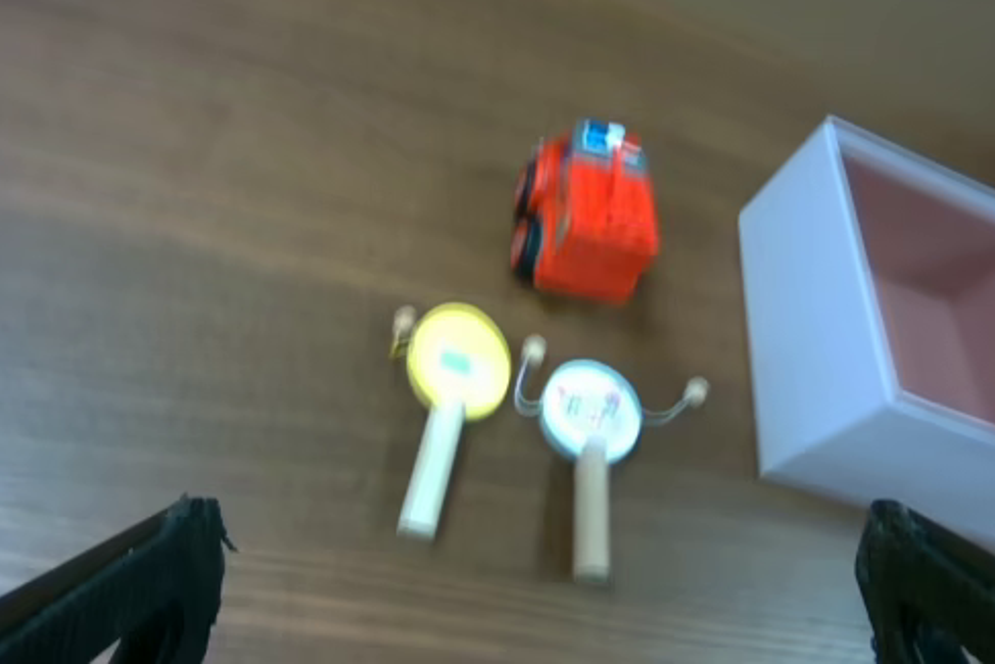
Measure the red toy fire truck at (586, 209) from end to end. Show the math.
Actual size ≈ 8.8 cm
Endpoints: (580, 295), (594, 122)
Apparent size = √((594 − 580)² + (295 − 122)²) = 174 px
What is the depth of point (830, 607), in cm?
31.9
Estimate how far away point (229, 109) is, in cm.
35.0
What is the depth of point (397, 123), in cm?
38.9
